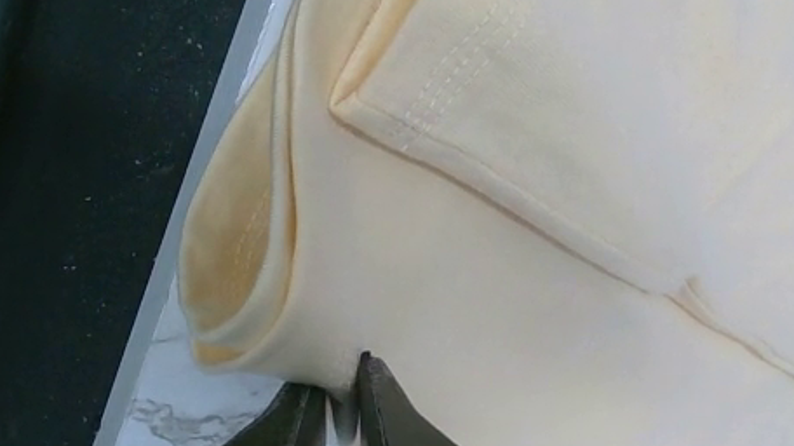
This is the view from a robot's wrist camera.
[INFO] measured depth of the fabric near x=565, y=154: 15 cm
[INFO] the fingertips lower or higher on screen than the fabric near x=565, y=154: lower
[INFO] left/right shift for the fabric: 5 cm right
